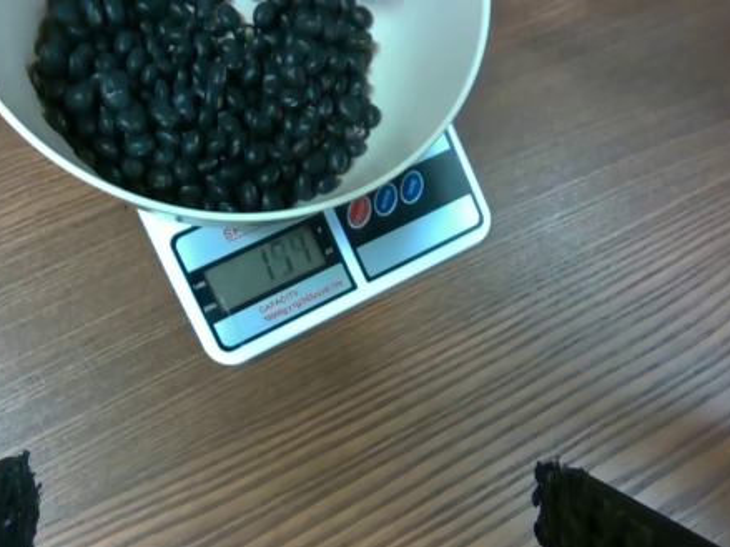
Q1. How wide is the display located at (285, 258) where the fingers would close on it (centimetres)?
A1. 2.1 cm

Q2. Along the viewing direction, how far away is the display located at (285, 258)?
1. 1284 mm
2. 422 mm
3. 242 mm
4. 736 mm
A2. 3.

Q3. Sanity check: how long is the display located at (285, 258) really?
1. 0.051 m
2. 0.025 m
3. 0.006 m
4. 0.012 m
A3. 1.

